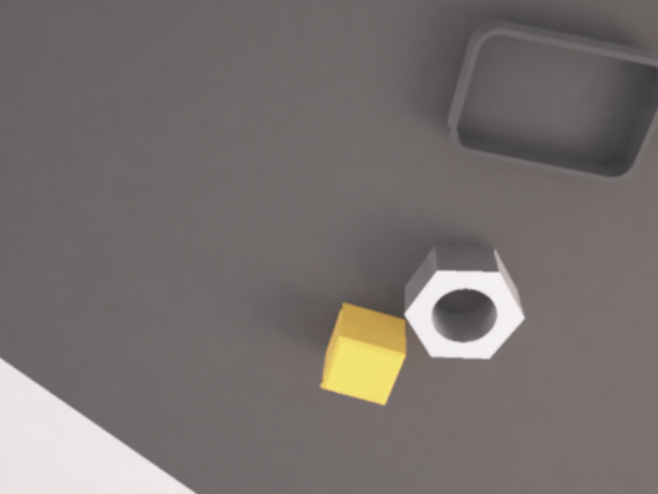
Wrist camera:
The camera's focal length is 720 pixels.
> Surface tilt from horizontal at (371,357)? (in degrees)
1°
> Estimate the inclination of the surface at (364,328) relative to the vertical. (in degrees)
0°
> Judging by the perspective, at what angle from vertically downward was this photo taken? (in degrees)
28°
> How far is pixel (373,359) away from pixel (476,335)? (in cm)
4 cm
